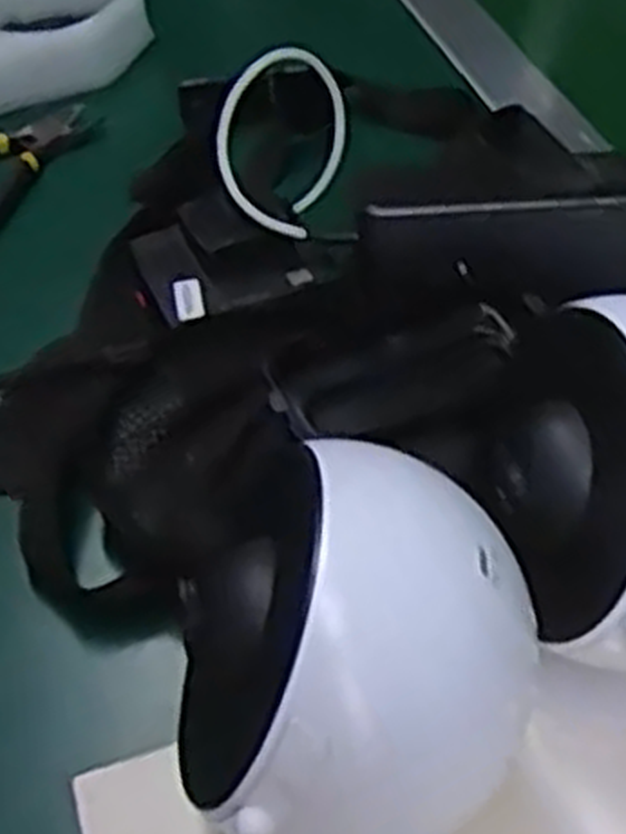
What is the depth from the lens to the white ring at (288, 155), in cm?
51.6
